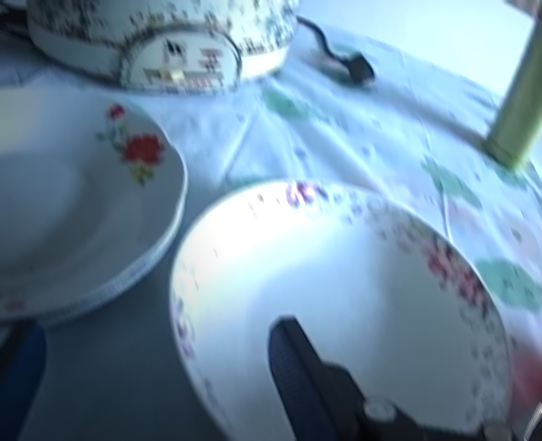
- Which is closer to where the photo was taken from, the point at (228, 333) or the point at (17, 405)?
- The point at (17, 405)
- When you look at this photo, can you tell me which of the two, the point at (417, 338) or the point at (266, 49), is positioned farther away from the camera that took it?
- The point at (266, 49)
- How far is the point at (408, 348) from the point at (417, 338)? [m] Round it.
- Approx. 0.01 m
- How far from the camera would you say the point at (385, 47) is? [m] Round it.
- Approx. 0.64 m
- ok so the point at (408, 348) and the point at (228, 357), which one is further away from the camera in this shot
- The point at (408, 348)
